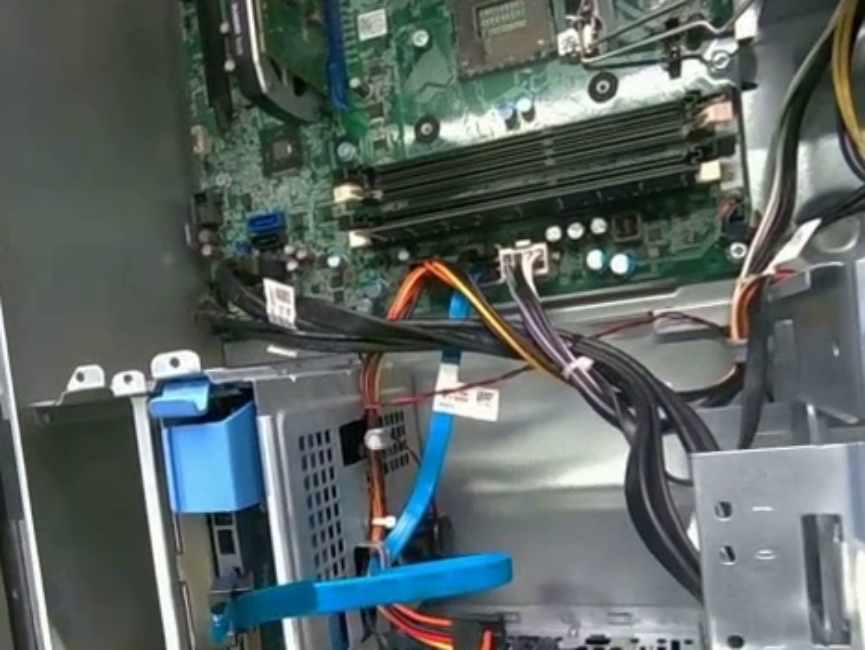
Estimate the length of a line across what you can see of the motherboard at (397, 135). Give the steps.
Real size ≈ 24.3 cm
Opposite edges: (192, 135), (739, 135)
Apparent size = 739 - 192 = 547 px
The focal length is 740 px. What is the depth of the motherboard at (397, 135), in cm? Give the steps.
Distance = focal length * real size / apparent size = 740 * 24.3 / 547 = 32.9 cm
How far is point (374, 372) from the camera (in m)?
0.287
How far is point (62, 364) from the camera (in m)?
0.257
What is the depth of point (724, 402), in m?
0.261
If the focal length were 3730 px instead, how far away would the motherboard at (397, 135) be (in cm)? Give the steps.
Distance = focal length * real size / apparent size = 3730 * 24.3 / 547 = 165.7 cm
